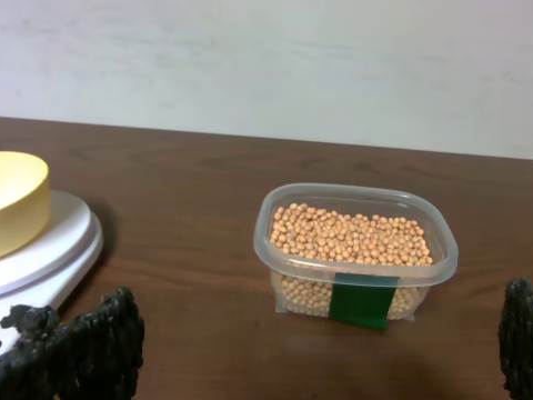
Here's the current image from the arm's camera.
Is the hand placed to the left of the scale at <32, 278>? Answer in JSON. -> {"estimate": false}
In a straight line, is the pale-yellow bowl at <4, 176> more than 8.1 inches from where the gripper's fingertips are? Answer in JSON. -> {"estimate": true}
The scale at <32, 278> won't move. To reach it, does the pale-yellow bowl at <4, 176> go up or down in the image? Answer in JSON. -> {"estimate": "down"}
